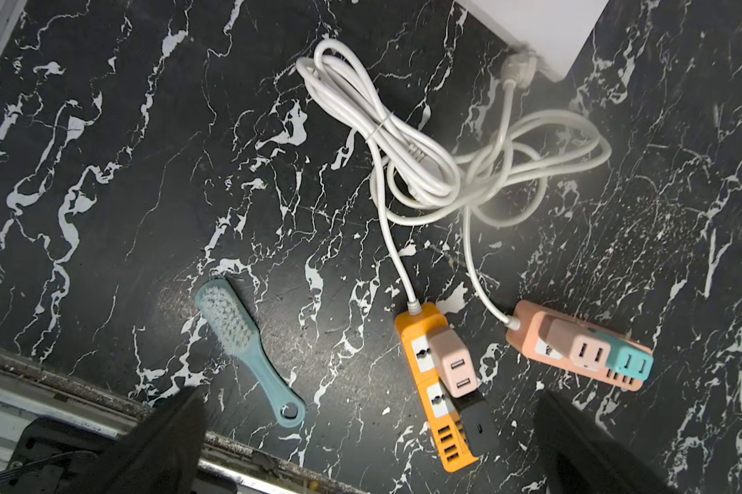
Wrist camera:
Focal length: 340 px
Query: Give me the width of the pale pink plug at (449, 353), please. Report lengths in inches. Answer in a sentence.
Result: Measured across, the pale pink plug at (449, 353) comes to 1.2 inches.
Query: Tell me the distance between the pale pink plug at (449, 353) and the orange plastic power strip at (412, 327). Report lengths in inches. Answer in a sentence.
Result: The direct distance between the pale pink plug at (449, 353) and the orange plastic power strip at (412, 327) works out to 1.9 inches.
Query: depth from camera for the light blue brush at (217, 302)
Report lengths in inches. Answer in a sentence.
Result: The estimated depth of the light blue brush at (217, 302) from the camera is 12.5 inches.
